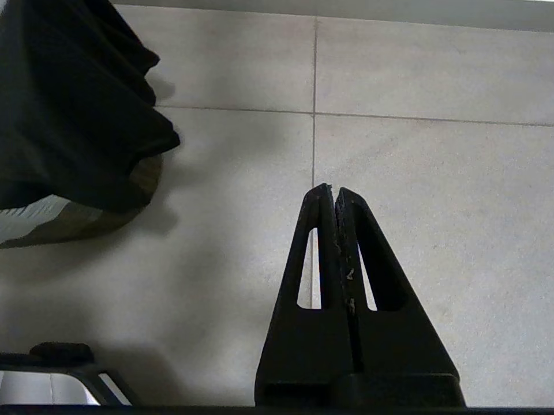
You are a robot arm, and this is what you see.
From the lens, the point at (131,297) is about 64.4 centimeters away.
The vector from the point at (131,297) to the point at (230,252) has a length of 18.1 centimeters.
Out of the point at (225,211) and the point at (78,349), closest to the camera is the point at (78,349).
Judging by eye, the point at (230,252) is 66.3 centimeters from the camera.
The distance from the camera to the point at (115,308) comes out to 64.0 centimeters.
